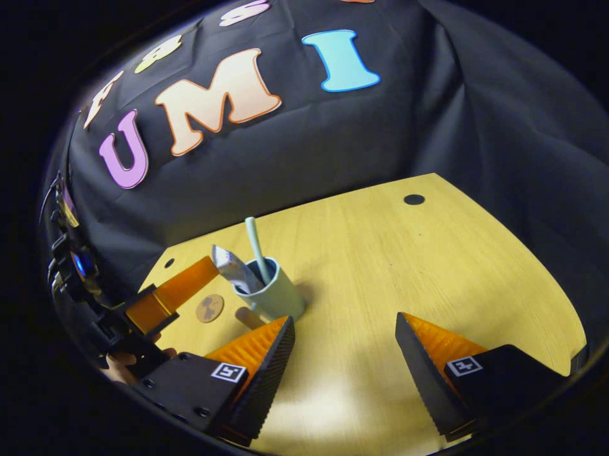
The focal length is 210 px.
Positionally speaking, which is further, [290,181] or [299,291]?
[290,181]

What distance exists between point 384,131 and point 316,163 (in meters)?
0.23

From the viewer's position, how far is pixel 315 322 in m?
0.27

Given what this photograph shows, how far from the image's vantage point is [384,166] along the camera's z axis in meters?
0.57

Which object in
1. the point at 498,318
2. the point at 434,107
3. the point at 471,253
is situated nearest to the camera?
the point at 498,318

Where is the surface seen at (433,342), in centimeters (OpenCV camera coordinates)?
(6.8, 7.4, 8.0)

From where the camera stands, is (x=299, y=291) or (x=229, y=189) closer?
(x=299, y=291)

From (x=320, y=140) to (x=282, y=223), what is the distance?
291 mm

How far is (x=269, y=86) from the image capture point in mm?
439

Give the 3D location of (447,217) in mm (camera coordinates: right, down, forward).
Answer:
(291, -27, 345)

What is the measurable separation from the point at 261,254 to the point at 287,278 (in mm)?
57

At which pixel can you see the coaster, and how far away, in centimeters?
(210, 308), 37.2 centimeters

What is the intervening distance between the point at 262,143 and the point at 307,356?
579 mm

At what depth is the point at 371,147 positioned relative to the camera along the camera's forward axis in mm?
536

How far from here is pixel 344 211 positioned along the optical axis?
517mm

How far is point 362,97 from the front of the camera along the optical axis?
448mm

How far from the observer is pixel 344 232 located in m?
0.44

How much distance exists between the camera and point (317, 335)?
9.82 inches
